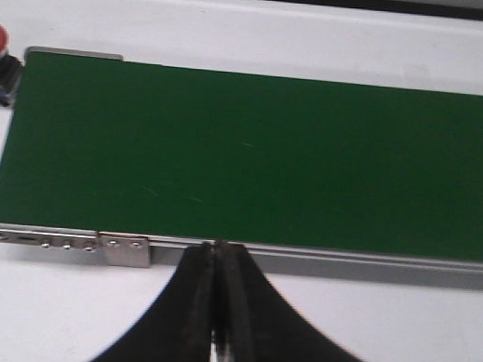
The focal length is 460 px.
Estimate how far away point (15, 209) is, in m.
0.311
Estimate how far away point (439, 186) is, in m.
0.355
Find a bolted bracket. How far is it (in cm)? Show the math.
Location: (123, 249)
Opposite edges: (101, 247), (149, 252)
Size in pixels = √((149 − 101)² + (252 − 247)²) = 48 px
True size ≈ 3.5 cm
Depth = focal length × true size / size in pixels = 460 × 3.5 / 48 = 33.5 cm
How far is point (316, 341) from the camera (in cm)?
7.3
